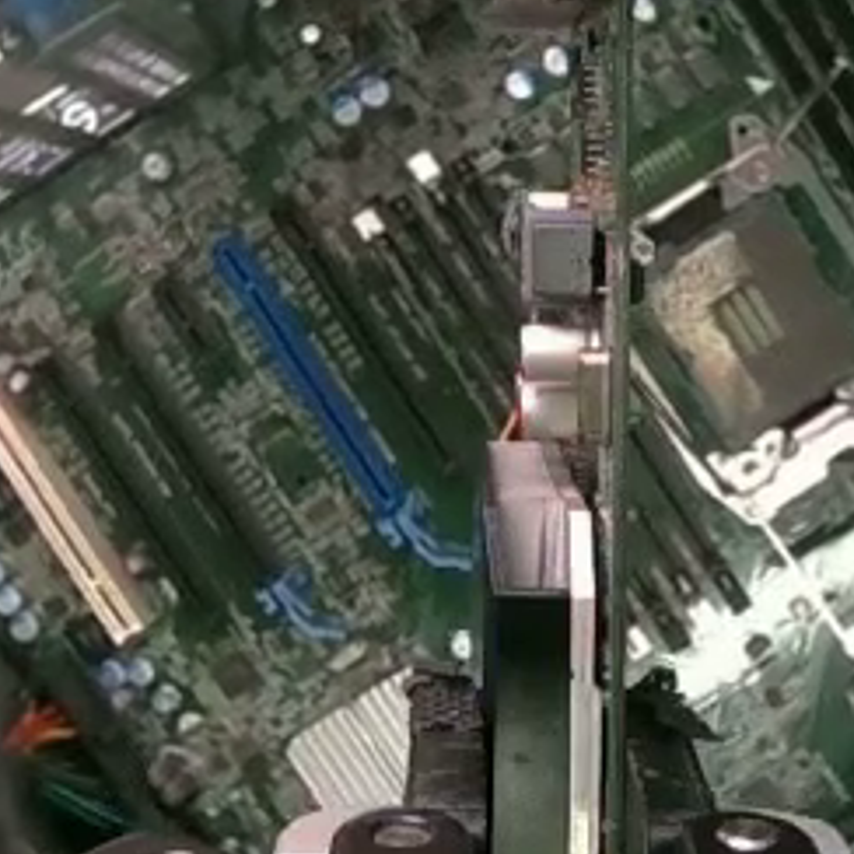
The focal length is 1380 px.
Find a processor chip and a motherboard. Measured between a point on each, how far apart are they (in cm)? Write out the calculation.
Processor chip: pixel (747, 313), depth ≈ 39.7 cm
Motherboard: pixel (194, 393), depth ≈ 40.0 cm
Difference in the image plane ≈ 16.1 cm
Depth difference = 40.0 − 39.7 = 0.3 cm
Distance = √(difference in the image plane² + depth difference²) = √(16.1² + 0.3²) = 16.1 cm
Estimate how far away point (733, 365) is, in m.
0.397
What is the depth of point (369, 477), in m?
0.394
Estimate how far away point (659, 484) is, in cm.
39.6
